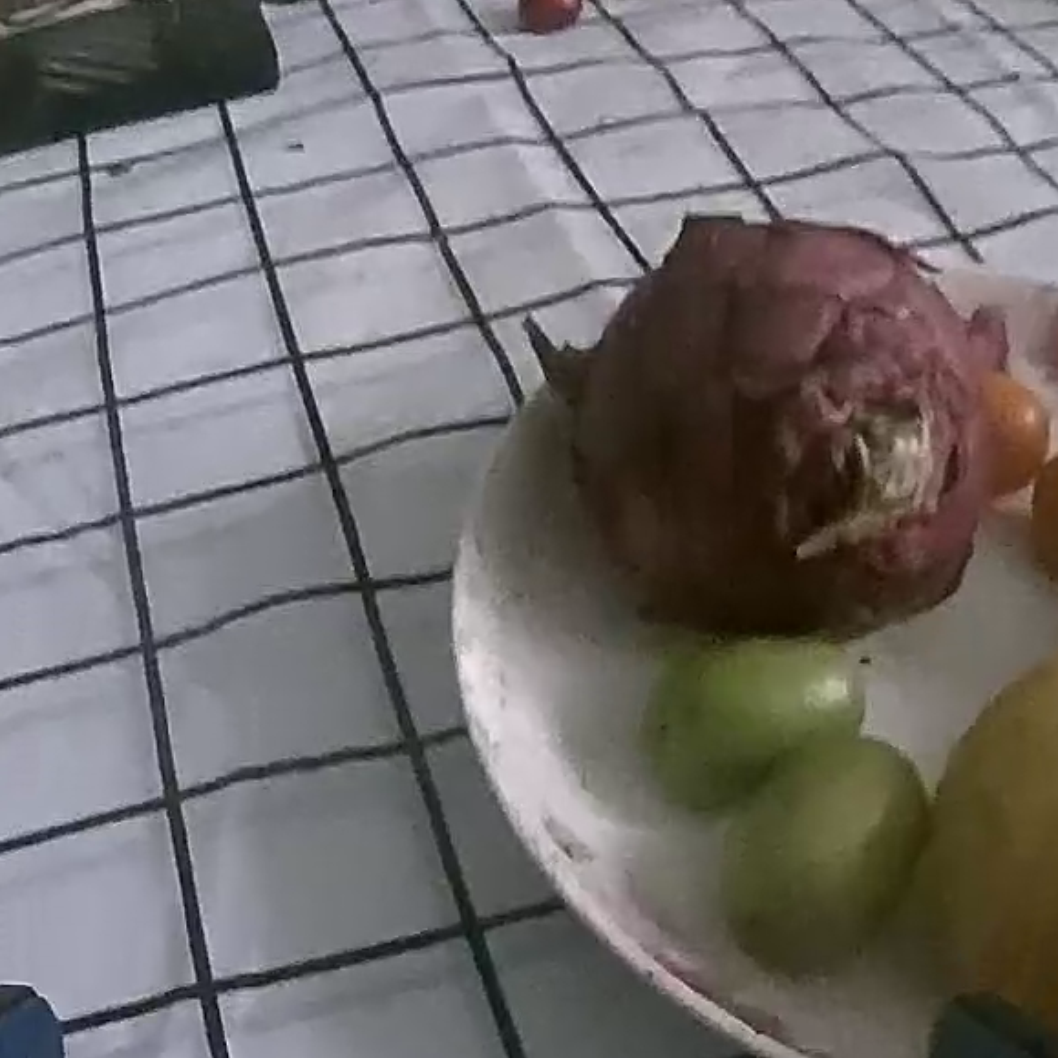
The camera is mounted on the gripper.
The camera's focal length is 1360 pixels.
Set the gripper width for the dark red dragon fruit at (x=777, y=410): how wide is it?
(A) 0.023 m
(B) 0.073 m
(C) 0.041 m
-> B
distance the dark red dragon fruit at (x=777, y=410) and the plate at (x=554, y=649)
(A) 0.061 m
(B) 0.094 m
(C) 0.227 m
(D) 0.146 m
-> A
